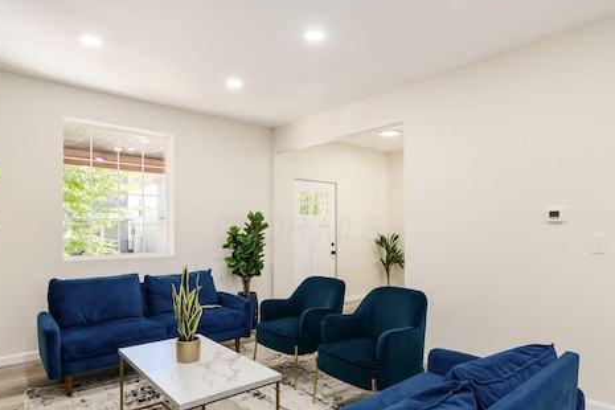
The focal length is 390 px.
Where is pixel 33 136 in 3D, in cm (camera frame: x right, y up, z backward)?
(-275, 67, -389)

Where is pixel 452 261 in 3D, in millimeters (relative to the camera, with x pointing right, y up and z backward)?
(1341, -528, -3618)

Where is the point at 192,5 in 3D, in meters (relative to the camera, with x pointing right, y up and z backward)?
(-0.77, 1.33, -2.68)

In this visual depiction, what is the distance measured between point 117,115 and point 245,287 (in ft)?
8.52

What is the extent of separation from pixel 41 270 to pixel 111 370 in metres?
1.29

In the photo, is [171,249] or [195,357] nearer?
[195,357]

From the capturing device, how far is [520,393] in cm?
128

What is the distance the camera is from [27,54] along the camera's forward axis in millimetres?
3400

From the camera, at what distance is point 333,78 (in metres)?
3.93

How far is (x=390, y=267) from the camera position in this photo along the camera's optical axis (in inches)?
282

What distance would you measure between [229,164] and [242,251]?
1.22m

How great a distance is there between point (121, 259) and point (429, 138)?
3.59 metres

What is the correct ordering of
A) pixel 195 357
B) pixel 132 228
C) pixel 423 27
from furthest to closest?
pixel 132 228, pixel 423 27, pixel 195 357

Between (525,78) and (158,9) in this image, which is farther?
(525,78)

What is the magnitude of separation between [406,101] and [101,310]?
3621 millimetres

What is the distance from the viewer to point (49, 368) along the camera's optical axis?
284 cm

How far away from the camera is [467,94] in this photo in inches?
142

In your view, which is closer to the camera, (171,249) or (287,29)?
(287,29)

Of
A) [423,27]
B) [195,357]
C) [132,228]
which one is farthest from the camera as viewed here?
[132,228]

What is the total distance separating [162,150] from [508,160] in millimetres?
3990

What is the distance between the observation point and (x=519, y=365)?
1.53 meters

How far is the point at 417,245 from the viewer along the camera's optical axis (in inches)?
153

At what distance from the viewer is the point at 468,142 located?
3580mm
